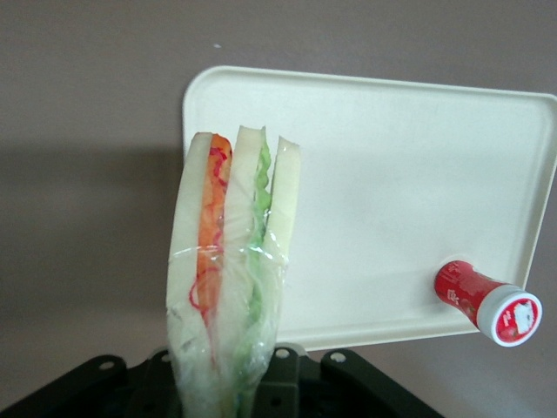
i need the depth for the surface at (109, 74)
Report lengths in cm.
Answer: 25.9
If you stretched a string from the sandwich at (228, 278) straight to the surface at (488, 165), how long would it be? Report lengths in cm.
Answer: 34.1
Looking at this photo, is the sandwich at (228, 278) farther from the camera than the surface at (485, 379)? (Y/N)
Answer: N
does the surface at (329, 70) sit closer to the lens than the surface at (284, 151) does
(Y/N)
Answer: N
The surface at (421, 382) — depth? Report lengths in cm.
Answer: 41.1
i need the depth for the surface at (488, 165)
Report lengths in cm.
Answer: 35.3
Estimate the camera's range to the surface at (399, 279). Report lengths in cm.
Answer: 36.4
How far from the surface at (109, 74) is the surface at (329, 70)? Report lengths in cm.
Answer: 17.9
